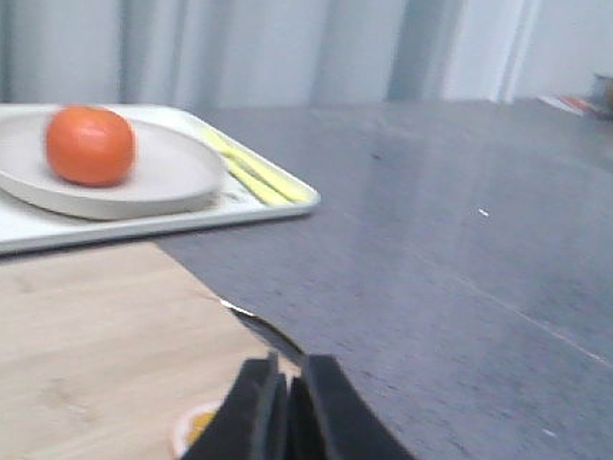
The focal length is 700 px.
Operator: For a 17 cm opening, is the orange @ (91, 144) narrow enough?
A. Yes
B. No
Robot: A. Yes
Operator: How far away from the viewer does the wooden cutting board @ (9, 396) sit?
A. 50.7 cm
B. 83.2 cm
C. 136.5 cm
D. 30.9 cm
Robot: D. 30.9 cm
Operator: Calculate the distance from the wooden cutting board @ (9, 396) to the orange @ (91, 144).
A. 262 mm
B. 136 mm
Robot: A. 262 mm
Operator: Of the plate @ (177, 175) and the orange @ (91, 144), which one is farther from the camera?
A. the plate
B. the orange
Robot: A. the plate
